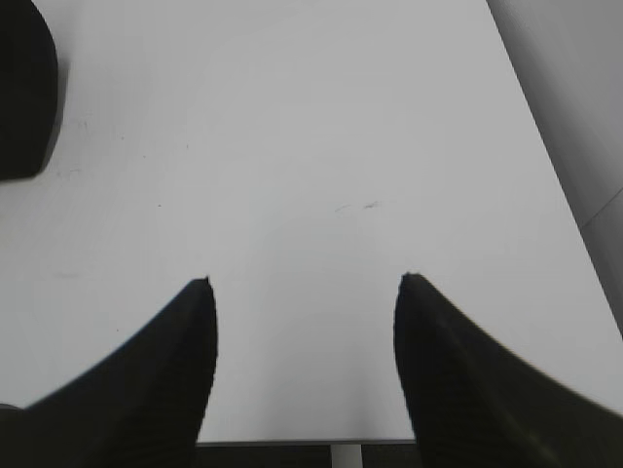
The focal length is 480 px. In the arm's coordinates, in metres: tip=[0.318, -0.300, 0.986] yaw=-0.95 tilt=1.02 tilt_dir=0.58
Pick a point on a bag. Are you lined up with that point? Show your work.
Bag: at (24, 88)
Spot straight below the gripper: (284, 451)
Error right in the image: about -0.203 m
Error up in the image: about 0.246 m
Image right, in the arm's axes = (cos(yaw), sin(yaw)) = (cos(-0.95), sin(-0.95)) = (0.582, -0.813)
Image up, in the arm's axes = (-sin(yaw), cos(yaw)) = (0.813, 0.582)
Move = error right * image right + error up * image up = -0.203 * (0.582, -0.813) + 0.246 * (0.813, 0.582) = (0.082, 0.308) m
Target = tip + move = (0.318, -0.300) + (0.082, 0.308) = (0.400, 0.008) m
Length of the move = sqrt(0.082^2 + 0.308^2) = 0.319 m
Lined up (within 0.02 m)? 0.319 >= 0.02, so no
